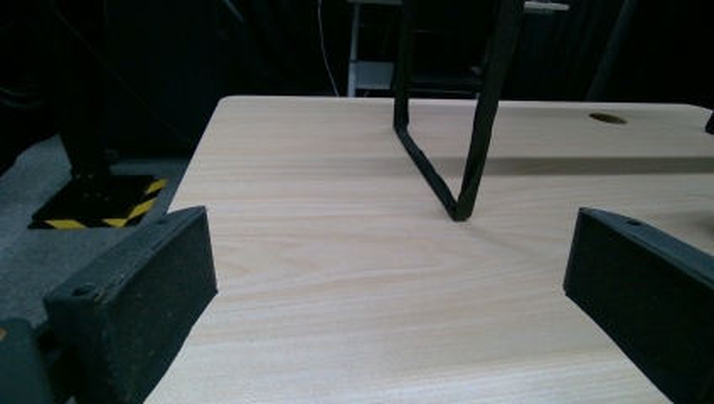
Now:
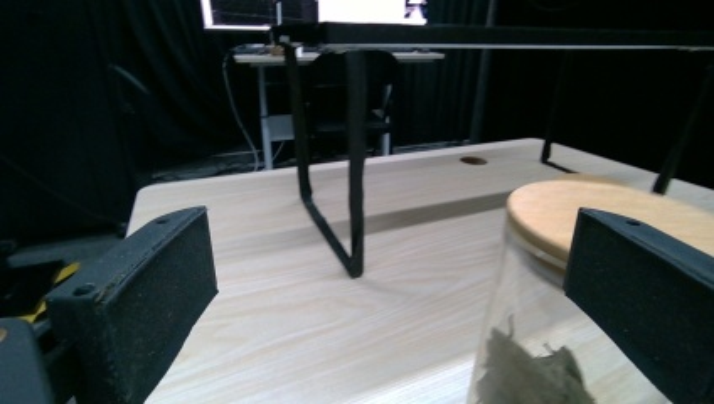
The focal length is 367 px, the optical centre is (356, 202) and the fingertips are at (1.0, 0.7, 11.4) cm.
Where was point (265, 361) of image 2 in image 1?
[339, 296]
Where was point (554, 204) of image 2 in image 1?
out of view
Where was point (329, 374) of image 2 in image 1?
[422, 330]
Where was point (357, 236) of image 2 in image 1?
[471, 176]
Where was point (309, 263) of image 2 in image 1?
[400, 195]
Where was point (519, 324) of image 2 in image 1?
out of view
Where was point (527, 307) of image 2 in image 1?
out of view
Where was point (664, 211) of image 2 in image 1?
out of view
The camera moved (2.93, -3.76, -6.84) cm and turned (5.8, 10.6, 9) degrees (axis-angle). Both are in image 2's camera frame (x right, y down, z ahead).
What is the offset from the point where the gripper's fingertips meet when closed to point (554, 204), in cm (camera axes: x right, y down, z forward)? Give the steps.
Same point in image 1: out of view, so can't triangulate
Depth by eye ≈ 13.0 cm
Right of the camera = (x - centre x) · depth / focal length = (554 - 356) · 13.0 / 367 = 7.0 cm
Down from the camera = (y - centre y) · depth / focal length = (204 - 202) · 13.0 / 367 = 0.1 cm
From the fingertips = (right, down, depth) - fingertips = (7.0, 0.1, 13.0) - (1.0, 0.7, 11.4) = (6.0, -0.6, 1.6) cm
If I closed now, would that point be between the fingertips? no
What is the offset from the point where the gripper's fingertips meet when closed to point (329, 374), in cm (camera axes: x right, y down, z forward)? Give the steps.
Same point in image 1: (422, 330)
Lens distortion: small
Without the rotation = (422, 330) rotated by (-5.8, -10.6, -9) degrees = (377, 363)
Disparity in x = 377 - 329 = 48 px
Pixels from centre = 377 - 356 = 21 px
Depth = (focal length · move right - pixels from centre · move ahead) / disparity = (367 · 2.93 - 21 · (-6.84)) / 48 = (1075.31 - (-143.64)) / 48 = 1218.95 / 48 = 25.4 cm
Right of the camera = (x - centre x) · depth / focal length = (329 - 356) · 25.4 / 367 = -1.9 cm
Down from the camera = (y - centre y) · depth / focal length = (374 - 202) · 25.4 / 367 = 11.9 cm
From the fingertips = (right, down, depth) - fingertips = (-1.9, 11.9, 25.4) - (1.0, 0.7, 11.4) = (-2.9, 11.2, 14.0) cm
If I closed now, would that point be between the fingertips? no
